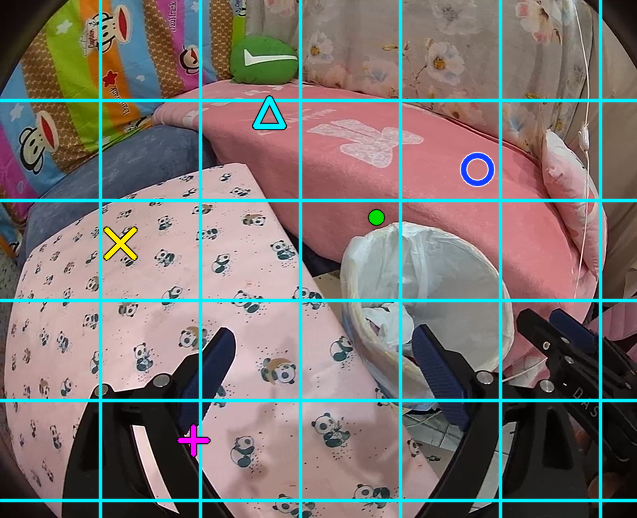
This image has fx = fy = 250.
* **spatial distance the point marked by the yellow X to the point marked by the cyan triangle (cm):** 52
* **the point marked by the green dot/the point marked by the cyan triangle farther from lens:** point marked by the cyan triangle
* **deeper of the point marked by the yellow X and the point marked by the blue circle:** point marked by the blue circle
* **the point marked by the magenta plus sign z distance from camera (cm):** 16
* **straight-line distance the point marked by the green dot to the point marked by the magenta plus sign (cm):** 42
